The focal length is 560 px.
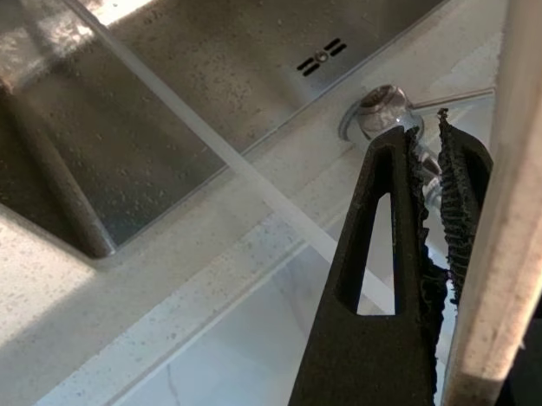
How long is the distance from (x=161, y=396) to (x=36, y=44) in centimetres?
32.7

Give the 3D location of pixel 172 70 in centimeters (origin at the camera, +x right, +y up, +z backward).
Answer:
(-8.8, 12.1, -52.5)

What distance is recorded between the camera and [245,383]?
0.51m

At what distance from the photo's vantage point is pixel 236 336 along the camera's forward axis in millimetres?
525

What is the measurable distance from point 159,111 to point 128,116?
0.03m

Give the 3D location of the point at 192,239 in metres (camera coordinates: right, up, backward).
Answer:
(-0.065, -0.031, -0.506)

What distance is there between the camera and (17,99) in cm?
53.3

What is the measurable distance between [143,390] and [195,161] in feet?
0.67

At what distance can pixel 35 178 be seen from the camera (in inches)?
18.94

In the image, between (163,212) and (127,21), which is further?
(127,21)

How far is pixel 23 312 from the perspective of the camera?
16.79 inches

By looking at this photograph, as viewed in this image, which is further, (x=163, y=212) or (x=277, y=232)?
(x=277, y=232)

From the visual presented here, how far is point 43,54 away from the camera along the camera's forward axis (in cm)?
53.8

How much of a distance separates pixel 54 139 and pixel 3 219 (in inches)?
6.92

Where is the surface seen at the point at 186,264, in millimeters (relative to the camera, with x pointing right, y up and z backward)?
(-73, -54, -529)

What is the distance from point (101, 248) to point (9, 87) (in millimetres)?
179

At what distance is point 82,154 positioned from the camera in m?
0.51

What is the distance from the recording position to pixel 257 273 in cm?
54.5

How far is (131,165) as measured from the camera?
1.638 feet

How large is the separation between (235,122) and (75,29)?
17.7cm
